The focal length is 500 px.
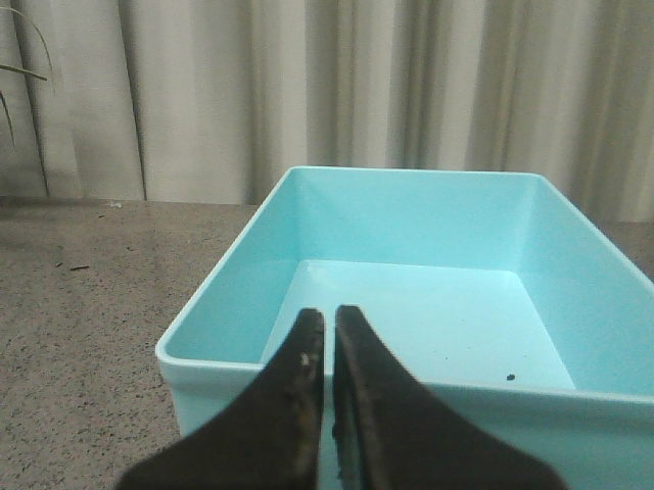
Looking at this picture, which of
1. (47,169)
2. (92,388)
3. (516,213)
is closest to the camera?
(92,388)

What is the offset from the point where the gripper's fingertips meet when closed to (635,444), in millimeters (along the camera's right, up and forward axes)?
(121, -53, 82)

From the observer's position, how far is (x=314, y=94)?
64.4 centimetres

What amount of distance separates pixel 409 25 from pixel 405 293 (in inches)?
13.41

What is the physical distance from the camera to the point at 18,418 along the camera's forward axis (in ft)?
1.08

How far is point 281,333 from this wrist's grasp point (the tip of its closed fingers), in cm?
28.9

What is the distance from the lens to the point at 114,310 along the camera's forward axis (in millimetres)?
453

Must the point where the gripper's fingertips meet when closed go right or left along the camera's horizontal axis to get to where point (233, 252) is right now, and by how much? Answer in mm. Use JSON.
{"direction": "left", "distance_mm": 57}

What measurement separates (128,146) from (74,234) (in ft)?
0.48

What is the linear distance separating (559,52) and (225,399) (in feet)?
1.89

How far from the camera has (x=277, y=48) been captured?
63.9 centimetres

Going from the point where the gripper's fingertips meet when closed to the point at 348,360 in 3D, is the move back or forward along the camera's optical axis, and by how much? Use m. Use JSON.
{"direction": "back", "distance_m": 0.030}

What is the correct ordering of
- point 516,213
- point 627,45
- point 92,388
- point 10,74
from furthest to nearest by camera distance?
point 10,74 > point 627,45 > point 516,213 > point 92,388

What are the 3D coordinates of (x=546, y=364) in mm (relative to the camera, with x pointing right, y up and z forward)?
(157, -101, 364)

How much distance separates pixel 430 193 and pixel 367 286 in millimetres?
106

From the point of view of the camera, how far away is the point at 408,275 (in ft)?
1.61

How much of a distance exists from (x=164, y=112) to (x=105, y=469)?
0.49 m

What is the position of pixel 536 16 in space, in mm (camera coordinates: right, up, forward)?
(245, 244, 596)

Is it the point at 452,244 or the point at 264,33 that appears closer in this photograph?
the point at 452,244

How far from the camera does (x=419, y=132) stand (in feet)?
2.18

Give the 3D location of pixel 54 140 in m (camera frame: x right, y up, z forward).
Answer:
(-0.379, 0.117, 0.705)

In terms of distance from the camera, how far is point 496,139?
0.66 metres

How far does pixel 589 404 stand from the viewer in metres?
0.19

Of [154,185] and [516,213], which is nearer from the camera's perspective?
[516,213]

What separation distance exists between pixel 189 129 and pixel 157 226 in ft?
0.46

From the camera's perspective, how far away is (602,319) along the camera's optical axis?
31.2 cm

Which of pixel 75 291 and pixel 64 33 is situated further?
pixel 64 33
